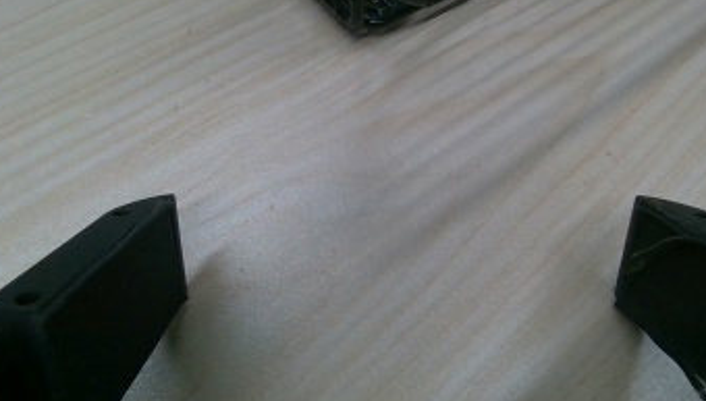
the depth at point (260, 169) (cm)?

11.2

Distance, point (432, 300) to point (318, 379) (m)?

0.029

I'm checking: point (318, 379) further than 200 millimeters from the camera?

Nope.

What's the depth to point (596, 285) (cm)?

9.7

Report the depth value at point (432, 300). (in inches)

3.8

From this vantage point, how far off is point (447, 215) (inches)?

4.1

